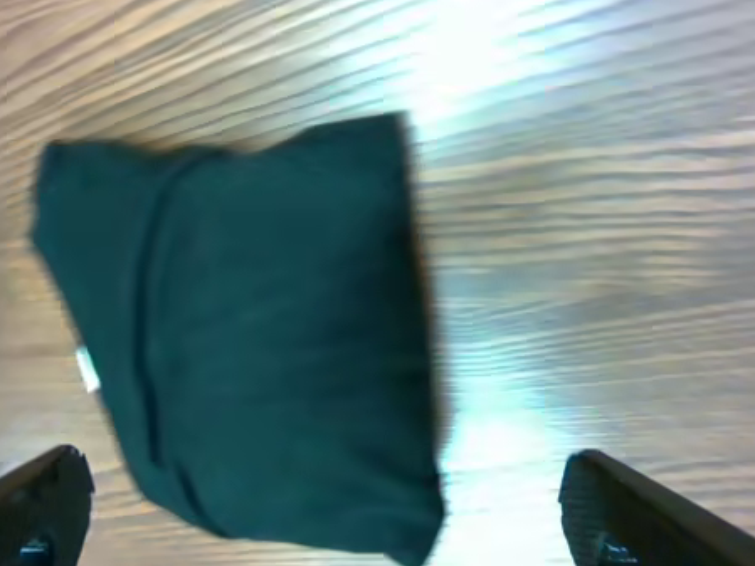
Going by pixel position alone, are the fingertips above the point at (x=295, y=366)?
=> No.
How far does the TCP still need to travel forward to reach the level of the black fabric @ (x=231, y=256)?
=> Approx. 7.2in.
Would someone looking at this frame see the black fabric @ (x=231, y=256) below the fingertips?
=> No.
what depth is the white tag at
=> Approx. 14.2in.
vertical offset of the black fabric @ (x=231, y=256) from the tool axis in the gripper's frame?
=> Down: 1.3in.
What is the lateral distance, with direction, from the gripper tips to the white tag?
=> Left: 6.2in.
